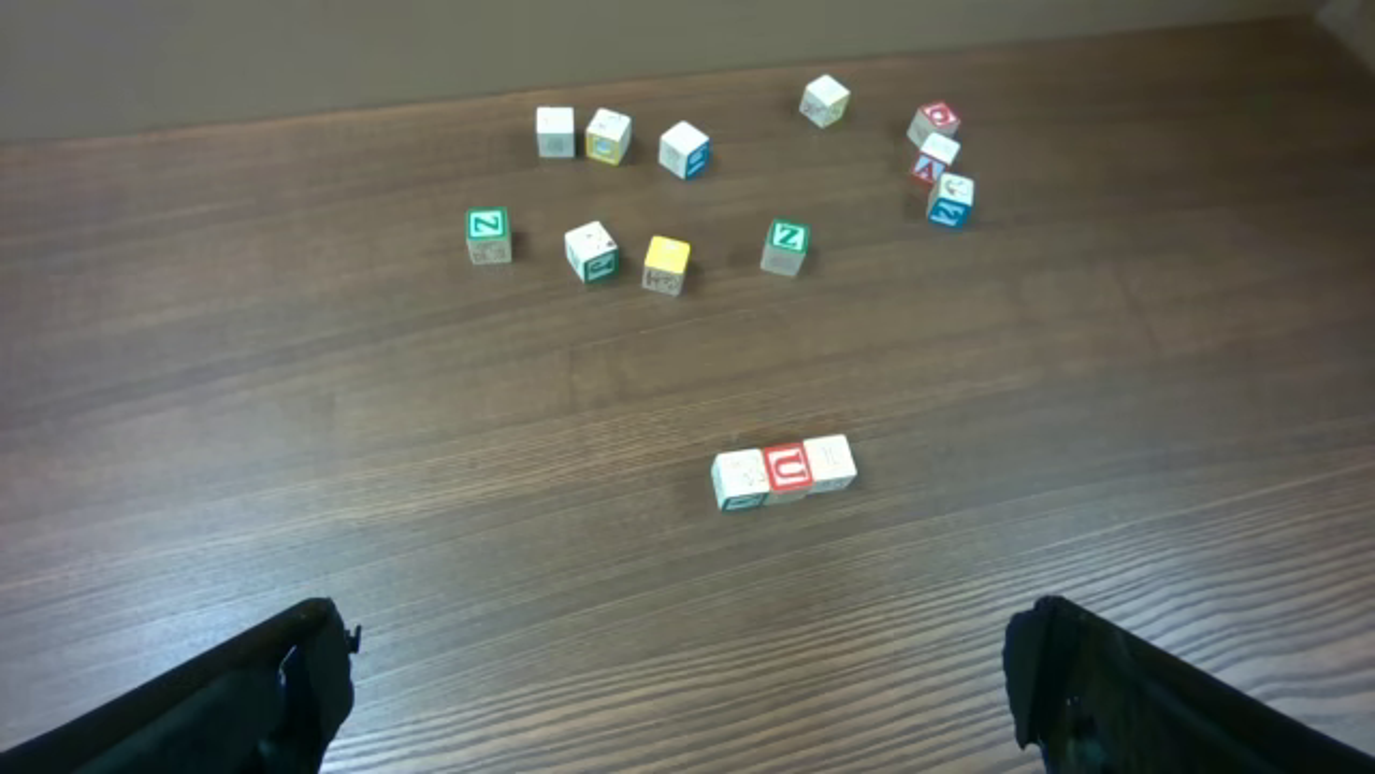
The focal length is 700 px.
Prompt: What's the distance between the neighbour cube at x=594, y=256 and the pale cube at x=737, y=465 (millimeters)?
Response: Looks like 192 mm.

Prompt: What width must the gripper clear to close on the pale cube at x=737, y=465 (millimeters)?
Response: My estimate is 34 mm.

